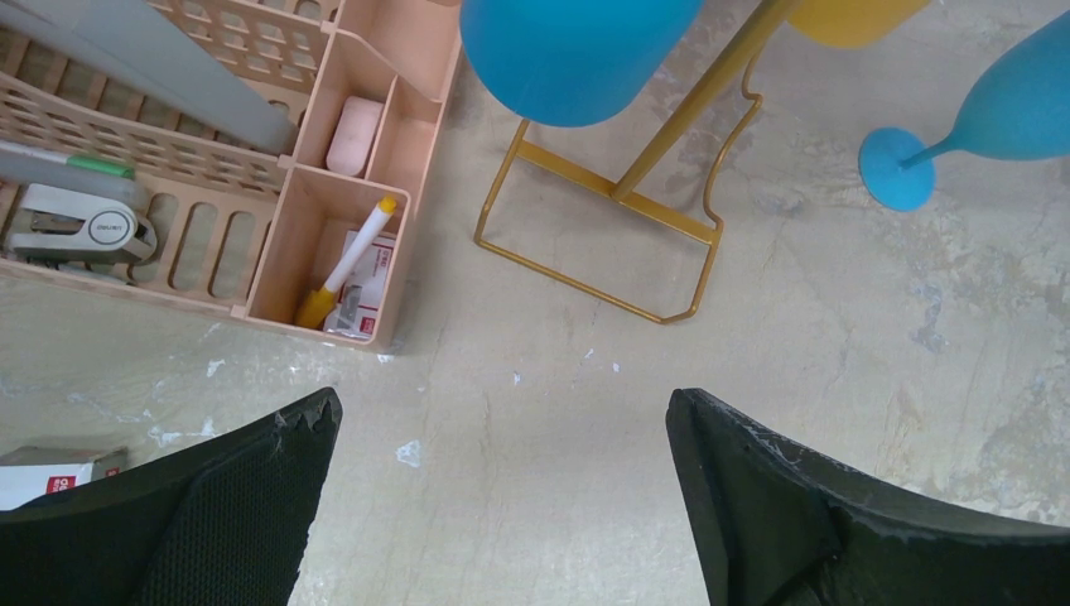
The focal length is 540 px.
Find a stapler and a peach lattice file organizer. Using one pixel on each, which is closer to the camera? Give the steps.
Stapler: at (87, 227), depth ≈ 30.3 cm
Peach lattice file organizer: at (250, 211), depth ≈ 34.7 cm
Comparison: 30.3 < 34.7
Answer: stapler
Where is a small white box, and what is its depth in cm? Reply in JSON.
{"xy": [38, 470], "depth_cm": 28.1}
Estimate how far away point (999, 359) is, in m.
0.45
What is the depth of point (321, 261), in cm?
35.2
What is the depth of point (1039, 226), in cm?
47.9
